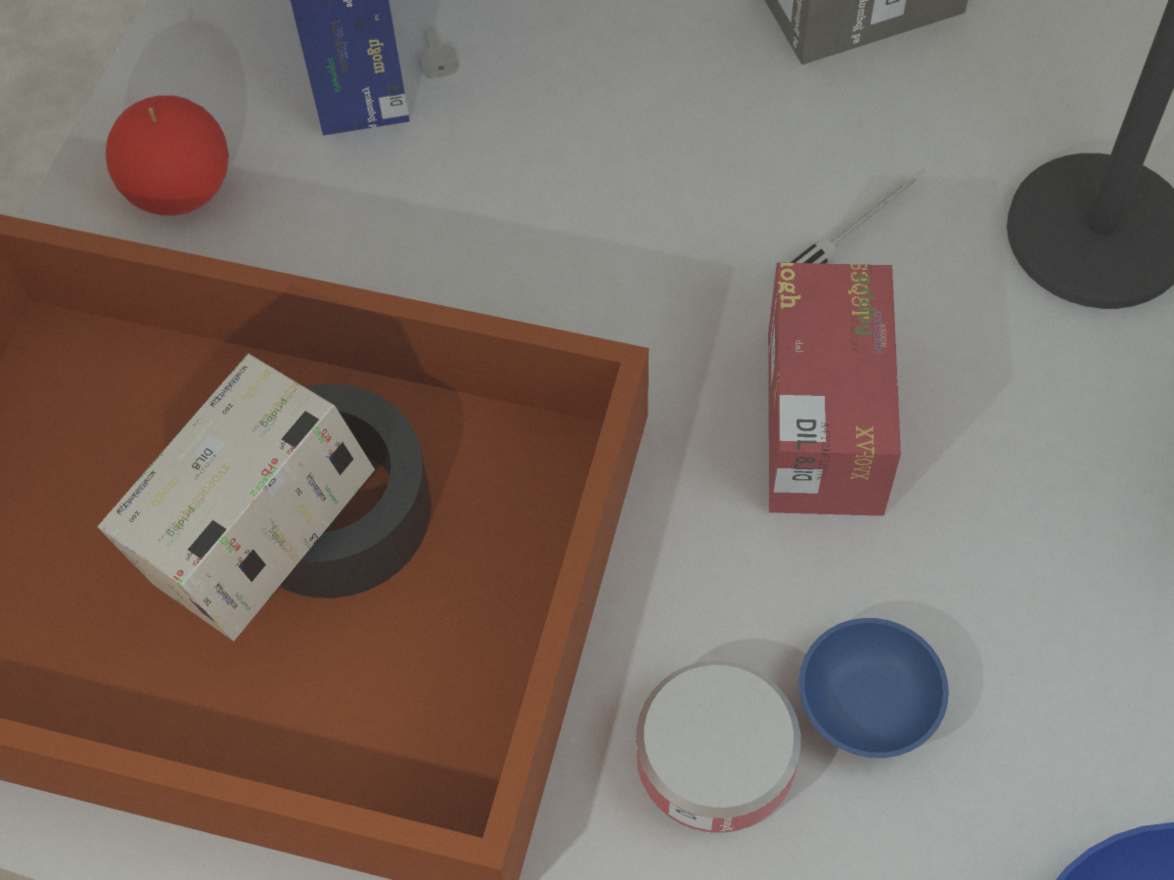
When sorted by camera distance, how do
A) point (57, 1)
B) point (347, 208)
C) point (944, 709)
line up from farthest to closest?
point (57, 1) > point (347, 208) > point (944, 709)

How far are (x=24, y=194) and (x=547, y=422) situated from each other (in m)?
1.155

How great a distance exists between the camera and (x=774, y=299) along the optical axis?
102.6 cm

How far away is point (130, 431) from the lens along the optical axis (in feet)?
3.455

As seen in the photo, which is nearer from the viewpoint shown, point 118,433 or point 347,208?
point 118,433

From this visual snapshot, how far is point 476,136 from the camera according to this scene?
115.7cm

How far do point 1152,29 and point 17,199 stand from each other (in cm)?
129.3

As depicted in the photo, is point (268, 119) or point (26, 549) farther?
point (268, 119)

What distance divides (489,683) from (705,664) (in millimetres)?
120

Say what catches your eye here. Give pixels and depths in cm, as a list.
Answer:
- box [239, 496]: 89.0 cm

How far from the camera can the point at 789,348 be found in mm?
986

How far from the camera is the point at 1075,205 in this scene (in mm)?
1102

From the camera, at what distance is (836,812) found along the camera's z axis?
93.6 cm

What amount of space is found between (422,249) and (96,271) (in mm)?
198

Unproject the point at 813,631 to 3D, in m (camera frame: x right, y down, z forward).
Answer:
(0.125, 0.105, 0.985)

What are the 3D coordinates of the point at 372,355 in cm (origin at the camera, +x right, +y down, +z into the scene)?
(-12.6, -5.0, 104.9)

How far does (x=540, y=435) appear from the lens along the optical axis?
104.5 centimetres

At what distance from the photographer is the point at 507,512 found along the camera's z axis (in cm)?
102.1
